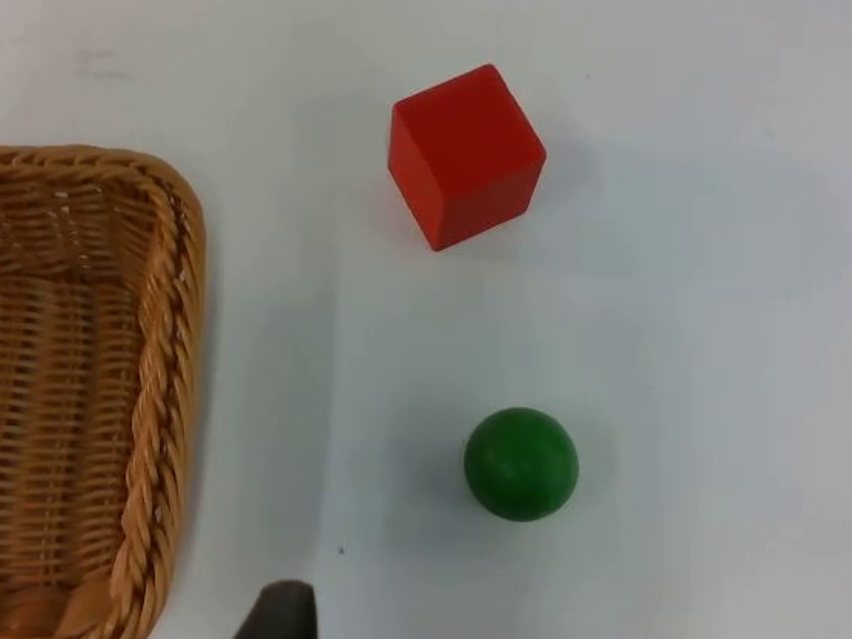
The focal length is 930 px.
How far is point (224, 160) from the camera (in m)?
0.435
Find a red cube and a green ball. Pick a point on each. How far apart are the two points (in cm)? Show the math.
Red cube: at (464, 152), depth ≈ 38.2 cm
Green ball: at (519, 458), depth ≈ 34.8 cm
Offset across the image ≈ 12.4 cm
Depth offset = 38.2 - 34.8 = 3.4 cm
Straight-line distance = sqrt(offset across the image^2 + depth offset^2) = sqrt(12.4^2 + 3.4^2) = 12.9 cm
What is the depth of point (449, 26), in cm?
46.4
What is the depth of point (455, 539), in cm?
37.7
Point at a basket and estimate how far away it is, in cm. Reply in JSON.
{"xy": [39, 274], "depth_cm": 39.9}
